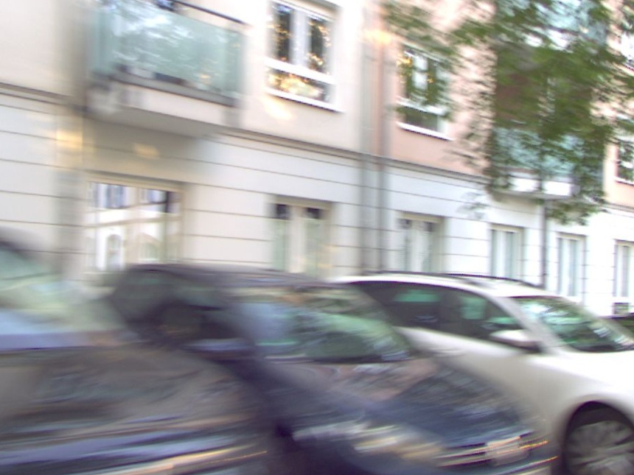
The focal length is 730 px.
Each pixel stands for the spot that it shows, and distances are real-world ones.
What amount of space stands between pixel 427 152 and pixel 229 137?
4498 millimetres

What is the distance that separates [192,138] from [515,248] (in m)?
8.67

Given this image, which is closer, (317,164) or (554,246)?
(317,164)

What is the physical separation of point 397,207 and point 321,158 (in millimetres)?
1986

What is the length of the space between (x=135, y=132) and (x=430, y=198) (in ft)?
20.3

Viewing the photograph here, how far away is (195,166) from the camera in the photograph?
1003 cm

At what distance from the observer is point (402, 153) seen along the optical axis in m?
13.1

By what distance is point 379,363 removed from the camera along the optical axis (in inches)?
177

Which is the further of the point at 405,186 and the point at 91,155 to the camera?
the point at 405,186

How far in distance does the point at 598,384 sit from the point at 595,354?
26 centimetres

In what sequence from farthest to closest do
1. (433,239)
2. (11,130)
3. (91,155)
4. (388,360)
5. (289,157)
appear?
(433,239)
(289,157)
(91,155)
(11,130)
(388,360)

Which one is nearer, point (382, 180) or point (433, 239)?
point (382, 180)

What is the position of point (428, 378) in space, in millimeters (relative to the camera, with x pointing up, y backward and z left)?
(-798, -4319, -649)

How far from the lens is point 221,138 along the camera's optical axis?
10297 mm

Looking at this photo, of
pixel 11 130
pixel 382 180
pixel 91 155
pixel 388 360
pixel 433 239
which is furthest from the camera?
pixel 433 239

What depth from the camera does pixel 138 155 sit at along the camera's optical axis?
941cm

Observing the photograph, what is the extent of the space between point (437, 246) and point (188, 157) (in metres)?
5.92

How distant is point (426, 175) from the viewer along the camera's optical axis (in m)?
13.6

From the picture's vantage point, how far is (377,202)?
12.6 m

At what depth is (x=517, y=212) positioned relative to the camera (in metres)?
15.7

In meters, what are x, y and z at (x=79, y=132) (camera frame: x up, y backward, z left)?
(1.23, -8.86, 2.92)

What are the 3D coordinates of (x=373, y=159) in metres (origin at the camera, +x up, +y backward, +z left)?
(1.25, -12.56, -0.93)

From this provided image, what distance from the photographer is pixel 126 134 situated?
30.5 feet
